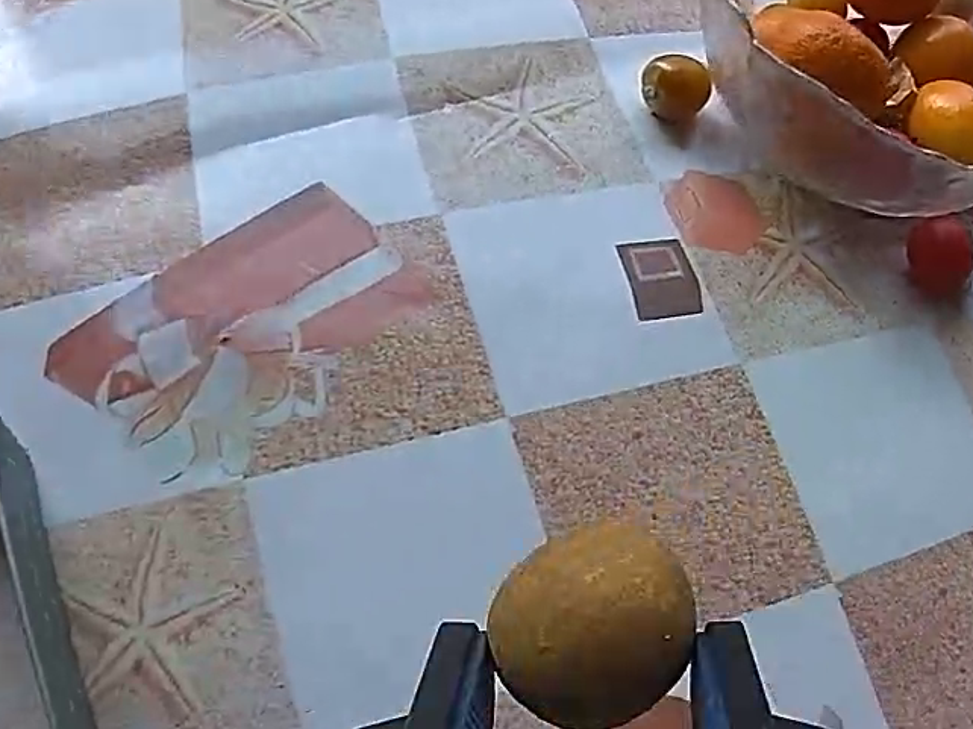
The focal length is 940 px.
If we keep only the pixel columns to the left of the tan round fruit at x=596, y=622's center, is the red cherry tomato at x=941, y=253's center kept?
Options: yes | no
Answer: no
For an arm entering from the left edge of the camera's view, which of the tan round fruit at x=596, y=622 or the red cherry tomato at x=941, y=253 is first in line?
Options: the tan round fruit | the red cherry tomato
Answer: the tan round fruit
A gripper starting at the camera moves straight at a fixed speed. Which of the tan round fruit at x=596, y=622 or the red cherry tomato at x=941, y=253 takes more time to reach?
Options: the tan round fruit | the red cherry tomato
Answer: the red cherry tomato
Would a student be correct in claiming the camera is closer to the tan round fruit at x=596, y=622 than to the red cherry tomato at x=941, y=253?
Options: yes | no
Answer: yes
